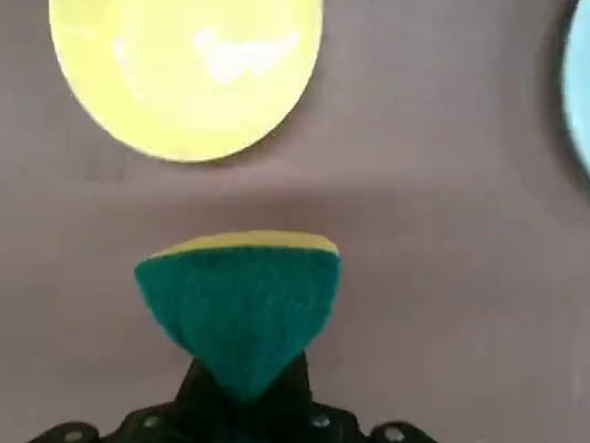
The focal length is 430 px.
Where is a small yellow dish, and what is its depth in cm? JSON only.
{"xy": [188, 64], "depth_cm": 22.1}
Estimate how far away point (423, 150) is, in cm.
23.0
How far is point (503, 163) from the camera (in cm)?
22.9
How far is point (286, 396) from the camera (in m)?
0.116
